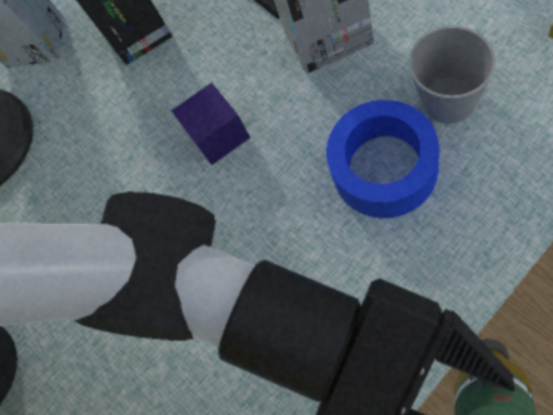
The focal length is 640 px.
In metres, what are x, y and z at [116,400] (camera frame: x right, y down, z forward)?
(-0.152, 0.185, 0.650)

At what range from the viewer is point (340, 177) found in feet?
2.063

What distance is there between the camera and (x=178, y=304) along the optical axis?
0.435 meters

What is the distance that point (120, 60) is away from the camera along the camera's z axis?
2.621 ft

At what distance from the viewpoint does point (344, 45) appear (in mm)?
712

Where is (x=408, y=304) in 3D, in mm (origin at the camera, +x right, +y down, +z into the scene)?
(86, 63, 418)

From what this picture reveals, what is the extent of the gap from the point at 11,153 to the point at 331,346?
1.653 feet

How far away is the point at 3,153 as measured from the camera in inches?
29.97

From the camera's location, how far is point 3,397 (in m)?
0.669

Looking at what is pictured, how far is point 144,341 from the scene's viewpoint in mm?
665

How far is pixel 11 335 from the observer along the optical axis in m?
0.698

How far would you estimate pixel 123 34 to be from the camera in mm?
751

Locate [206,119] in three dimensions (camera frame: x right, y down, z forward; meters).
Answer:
(-0.073, -0.093, 0.678)
